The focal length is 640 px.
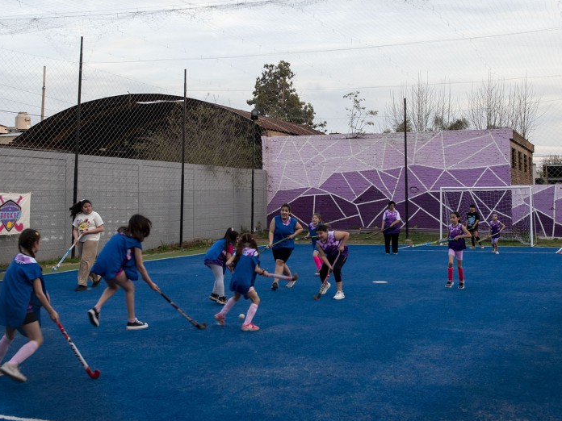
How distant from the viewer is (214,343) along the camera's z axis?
25.6ft

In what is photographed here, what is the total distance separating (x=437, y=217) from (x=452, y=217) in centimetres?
1489

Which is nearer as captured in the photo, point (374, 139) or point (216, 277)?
point (216, 277)

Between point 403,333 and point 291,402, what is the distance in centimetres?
317

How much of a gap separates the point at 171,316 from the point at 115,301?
1.70m

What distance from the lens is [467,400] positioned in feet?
18.4

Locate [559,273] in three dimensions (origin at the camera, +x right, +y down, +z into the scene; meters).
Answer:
(6.35, 1.44, 14.60)

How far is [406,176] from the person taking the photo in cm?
2595

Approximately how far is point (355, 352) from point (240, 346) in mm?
1378

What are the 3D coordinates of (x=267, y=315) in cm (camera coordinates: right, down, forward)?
(-20, 158, 970)

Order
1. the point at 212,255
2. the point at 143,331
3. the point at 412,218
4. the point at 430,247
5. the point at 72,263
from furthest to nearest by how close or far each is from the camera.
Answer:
1. the point at 412,218
2. the point at 430,247
3. the point at 72,263
4. the point at 212,255
5. the point at 143,331

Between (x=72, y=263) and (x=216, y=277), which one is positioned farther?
(x=72, y=263)

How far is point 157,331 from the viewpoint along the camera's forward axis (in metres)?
8.56

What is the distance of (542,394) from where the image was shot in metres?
5.73

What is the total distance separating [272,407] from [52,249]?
13.6 metres

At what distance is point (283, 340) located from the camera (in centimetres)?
797

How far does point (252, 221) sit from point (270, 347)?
1768 centimetres

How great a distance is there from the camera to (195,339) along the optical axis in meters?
8.07

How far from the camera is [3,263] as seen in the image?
1599 cm

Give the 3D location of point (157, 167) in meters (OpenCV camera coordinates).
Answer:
(-4.25, -1.48, 22.05)

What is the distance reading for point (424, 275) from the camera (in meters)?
14.5

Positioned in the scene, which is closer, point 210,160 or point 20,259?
point 20,259

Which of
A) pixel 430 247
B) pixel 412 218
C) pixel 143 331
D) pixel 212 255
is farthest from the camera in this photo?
pixel 412 218
